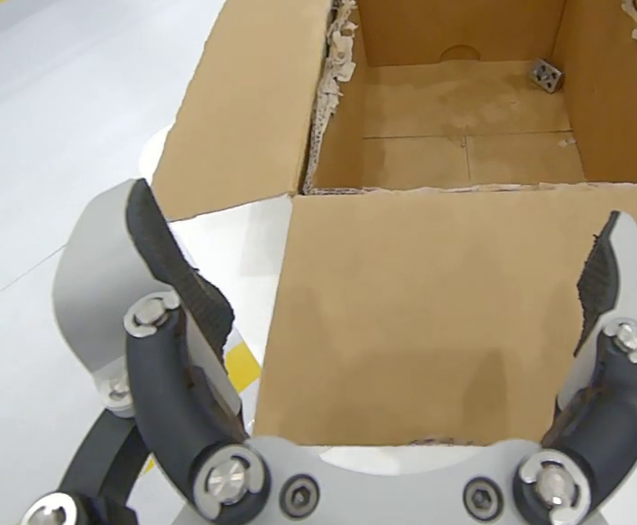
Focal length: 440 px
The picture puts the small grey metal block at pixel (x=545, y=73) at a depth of four hundred fifteen millimetres.
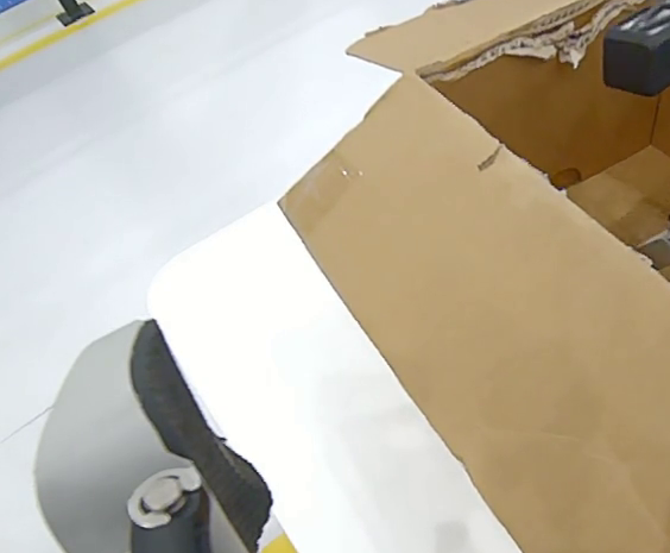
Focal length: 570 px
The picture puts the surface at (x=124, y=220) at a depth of one thousand six hundred seventy-four millimetres.
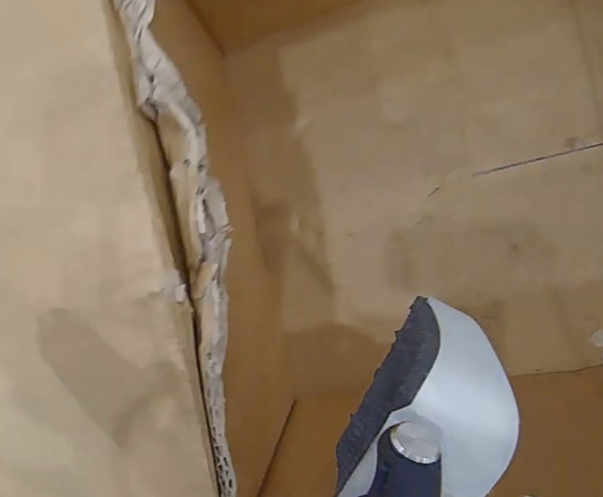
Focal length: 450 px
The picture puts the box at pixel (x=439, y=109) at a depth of two hundred seventy-seven millimetres.
